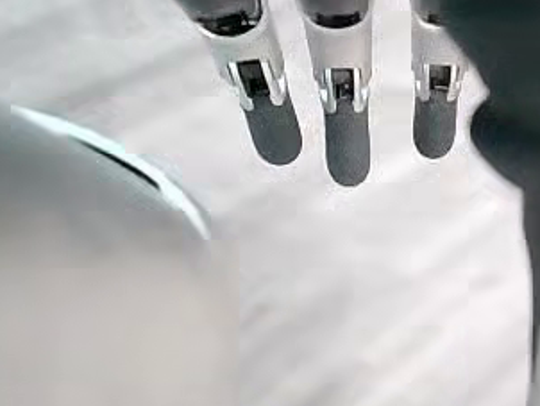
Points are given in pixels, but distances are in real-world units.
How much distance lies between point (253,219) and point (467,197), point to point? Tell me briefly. My estimate is 26.9cm.
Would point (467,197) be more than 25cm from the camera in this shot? Yes
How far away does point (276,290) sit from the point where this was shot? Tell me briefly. Point (276,290) sits about 55.7cm away.
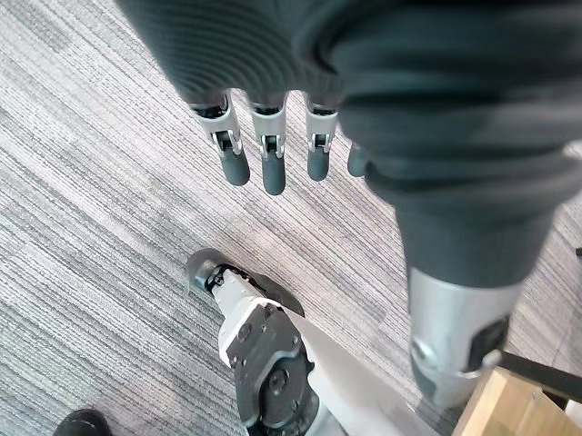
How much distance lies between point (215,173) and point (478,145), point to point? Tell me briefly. My estimate is 43.4cm.
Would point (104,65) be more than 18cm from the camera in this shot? Yes
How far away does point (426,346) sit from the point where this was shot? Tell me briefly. Point (426,346) sits about 6.7cm away.
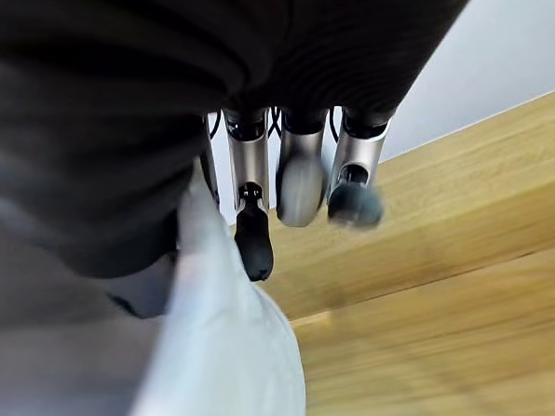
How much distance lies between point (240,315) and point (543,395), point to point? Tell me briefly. My estimate is 10.7cm.
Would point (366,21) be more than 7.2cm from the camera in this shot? No
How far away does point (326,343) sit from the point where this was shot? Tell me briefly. Point (326,343) sits about 14.6cm away.
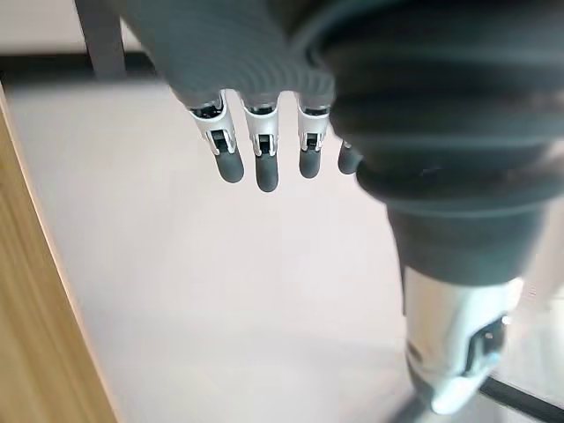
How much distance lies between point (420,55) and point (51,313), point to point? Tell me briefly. My estimate is 23.2cm.
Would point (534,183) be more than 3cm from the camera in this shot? Yes
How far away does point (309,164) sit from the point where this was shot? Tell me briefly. Point (309,164) sits about 16.7cm away.
